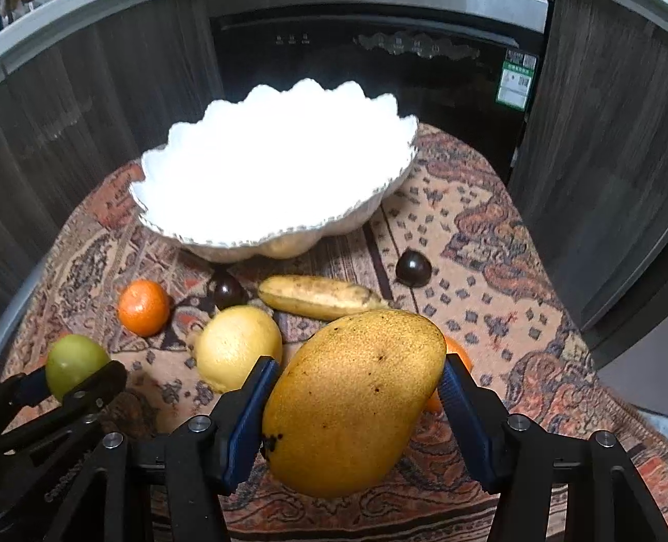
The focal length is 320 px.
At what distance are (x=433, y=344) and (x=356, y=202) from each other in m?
0.130

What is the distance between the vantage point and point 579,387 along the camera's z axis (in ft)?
0.556

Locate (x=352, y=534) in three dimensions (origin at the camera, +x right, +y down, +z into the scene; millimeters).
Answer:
(7, 151, 136)

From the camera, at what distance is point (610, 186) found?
0.340 meters

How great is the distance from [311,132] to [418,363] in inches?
13.32

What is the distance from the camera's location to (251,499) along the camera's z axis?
0.152m

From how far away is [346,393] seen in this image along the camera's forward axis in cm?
8.5

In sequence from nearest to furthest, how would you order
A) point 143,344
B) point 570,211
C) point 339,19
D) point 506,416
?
point 506,416
point 143,344
point 339,19
point 570,211

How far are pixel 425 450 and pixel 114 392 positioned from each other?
18.9cm

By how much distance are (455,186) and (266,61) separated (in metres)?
0.435

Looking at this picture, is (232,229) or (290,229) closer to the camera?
(290,229)

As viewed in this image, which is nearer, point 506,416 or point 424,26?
point 506,416

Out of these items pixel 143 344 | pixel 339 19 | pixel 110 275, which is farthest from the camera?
pixel 339 19

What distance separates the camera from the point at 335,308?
214 mm

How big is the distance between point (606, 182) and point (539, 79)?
19.5cm

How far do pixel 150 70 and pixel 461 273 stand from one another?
0.635 m

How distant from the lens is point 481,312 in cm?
22.0

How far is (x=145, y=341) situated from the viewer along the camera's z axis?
0.229 meters

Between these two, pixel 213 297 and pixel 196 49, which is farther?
pixel 196 49

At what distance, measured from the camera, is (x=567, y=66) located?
264 millimetres

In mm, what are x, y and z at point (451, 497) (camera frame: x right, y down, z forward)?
(67, 135, 144)

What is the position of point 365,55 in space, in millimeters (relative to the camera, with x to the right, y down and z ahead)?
(43, -334, 408)

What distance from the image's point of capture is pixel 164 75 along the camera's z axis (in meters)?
0.479
